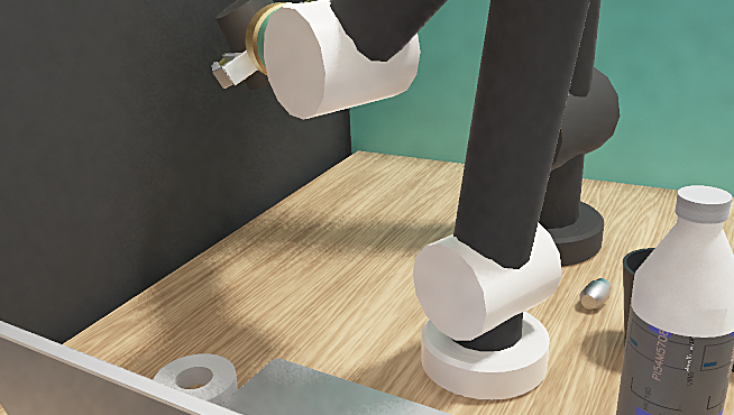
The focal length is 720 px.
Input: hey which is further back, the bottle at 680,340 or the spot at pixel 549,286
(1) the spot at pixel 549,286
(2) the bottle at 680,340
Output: 1
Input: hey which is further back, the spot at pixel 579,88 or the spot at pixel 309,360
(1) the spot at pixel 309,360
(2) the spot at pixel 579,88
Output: 2
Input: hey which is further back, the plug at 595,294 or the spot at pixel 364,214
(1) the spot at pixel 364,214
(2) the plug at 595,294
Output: 1
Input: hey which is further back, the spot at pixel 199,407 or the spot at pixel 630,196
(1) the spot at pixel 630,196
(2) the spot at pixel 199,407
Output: 1
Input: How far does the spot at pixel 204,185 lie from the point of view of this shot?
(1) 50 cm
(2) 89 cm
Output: 2
